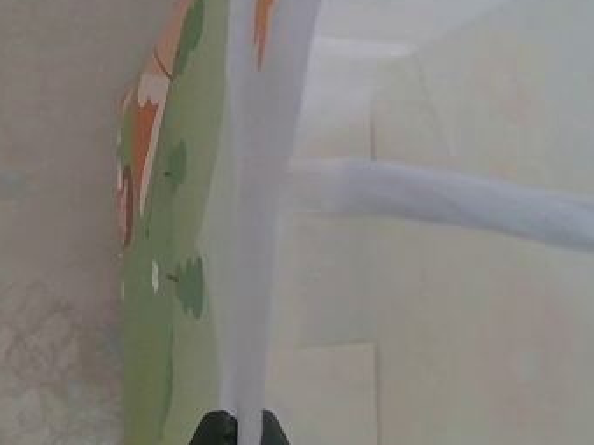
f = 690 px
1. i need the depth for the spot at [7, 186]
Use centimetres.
31.0 cm.
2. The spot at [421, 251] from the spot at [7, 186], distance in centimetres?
19.3 cm.
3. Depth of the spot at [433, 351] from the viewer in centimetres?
24.1 cm.
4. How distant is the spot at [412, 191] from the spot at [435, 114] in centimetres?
2.8 cm.
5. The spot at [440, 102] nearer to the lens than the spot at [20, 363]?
Yes.
